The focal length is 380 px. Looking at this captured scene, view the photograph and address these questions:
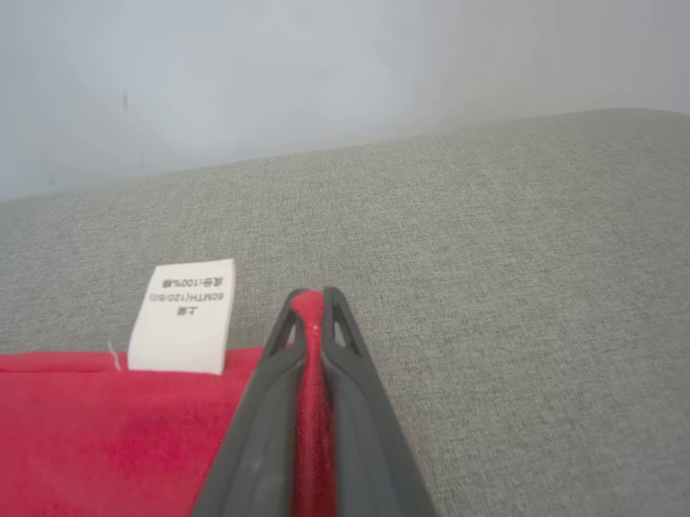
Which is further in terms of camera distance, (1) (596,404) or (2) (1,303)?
(2) (1,303)

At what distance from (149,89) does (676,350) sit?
1.322 feet

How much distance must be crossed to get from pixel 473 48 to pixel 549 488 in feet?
1.191

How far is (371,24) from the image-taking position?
33.1 cm

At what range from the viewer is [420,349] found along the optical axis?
0.459ft

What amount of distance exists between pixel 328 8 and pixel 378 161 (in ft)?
0.547

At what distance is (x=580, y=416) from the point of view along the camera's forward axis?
0.391 ft

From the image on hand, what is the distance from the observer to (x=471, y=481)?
10.8 centimetres

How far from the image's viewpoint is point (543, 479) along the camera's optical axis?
4.22 inches

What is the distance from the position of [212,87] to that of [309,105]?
0.089 meters

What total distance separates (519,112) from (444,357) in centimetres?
35.9

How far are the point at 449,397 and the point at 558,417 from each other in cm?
3.5

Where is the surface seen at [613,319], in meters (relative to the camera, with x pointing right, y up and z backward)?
(0.102, -0.023, -0.144)

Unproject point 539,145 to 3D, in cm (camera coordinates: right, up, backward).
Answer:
(12.0, 6.9, -24.0)

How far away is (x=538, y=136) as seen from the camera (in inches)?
9.80

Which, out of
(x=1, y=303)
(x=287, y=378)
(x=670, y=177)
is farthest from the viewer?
(x=670, y=177)

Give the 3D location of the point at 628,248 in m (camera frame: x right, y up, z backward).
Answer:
(0.126, 0.004, -0.170)

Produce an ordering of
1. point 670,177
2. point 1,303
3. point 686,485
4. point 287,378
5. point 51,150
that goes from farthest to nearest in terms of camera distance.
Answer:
point 51,150, point 670,177, point 1,303, point 686,485, point 287,378

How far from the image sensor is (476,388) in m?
0.128

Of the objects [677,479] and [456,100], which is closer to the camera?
[677,479]

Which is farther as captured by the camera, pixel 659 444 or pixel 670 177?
pixel 670 177

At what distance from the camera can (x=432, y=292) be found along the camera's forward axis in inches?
6.23

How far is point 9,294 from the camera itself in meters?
0.179
